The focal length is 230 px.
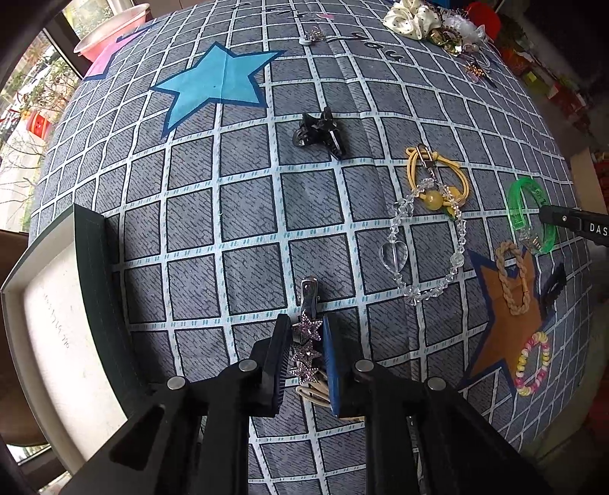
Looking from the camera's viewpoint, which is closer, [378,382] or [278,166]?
[378,382]

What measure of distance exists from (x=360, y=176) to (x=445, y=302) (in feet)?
0.335

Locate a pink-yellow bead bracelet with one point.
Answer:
[533,361]

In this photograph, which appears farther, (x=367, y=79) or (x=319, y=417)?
(x=367, y=79)

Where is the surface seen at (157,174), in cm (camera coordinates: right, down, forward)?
(-11.0, -6.3, 13.8)

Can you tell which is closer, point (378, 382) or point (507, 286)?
point (378, 382)

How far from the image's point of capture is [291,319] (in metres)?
0.131

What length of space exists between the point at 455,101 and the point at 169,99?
0.276 meters

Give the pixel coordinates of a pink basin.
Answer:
[113, 30]

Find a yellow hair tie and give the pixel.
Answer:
(437, 178)

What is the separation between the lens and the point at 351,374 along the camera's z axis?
0.073m

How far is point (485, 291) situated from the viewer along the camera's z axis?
14.0 centimetres

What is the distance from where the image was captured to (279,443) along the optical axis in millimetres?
121

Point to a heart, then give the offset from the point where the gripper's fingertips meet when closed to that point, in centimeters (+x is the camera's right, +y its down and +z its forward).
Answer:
[394,256], offset (5.4, -3.7, 0.7)

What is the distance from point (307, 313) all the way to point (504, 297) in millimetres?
161

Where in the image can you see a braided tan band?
(511, 277)

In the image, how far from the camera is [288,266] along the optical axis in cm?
13.5

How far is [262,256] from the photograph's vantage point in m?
0.134

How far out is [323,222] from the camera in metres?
0.140

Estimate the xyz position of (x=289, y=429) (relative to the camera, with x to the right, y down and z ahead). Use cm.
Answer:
(-1.1, 10.9, 12.3)

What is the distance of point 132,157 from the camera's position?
138mm

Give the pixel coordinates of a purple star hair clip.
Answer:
[306, 331]

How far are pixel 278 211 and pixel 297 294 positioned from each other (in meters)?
0.050
